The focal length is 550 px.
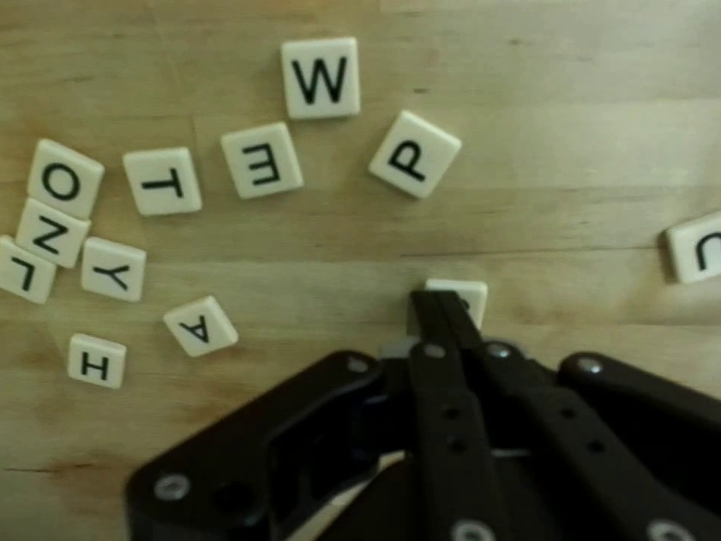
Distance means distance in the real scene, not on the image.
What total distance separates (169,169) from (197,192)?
0.010 meters

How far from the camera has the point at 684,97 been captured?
144 millimetres

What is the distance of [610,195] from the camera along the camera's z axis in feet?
0.517

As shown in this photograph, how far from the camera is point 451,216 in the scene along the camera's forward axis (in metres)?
0.162

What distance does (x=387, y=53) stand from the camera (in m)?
0.140

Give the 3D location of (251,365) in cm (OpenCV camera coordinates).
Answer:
(-3.9, 3.4, 19.3)

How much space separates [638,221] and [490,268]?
42 mm

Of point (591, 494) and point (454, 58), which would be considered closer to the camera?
point (591, 494)

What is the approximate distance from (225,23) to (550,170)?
9.4 cm

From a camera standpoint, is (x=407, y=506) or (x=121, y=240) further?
(x=121, y=240)

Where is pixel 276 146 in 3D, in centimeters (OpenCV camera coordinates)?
(-2.3, -3.4, 14.9)

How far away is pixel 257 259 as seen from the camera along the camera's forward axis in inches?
6.75

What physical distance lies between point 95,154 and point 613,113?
0.142 m

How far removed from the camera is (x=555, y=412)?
99 mm

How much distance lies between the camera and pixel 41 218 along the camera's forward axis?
0.529ft

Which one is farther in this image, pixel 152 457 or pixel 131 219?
pixel 152 457

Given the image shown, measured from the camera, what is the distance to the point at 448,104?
146 millimetres
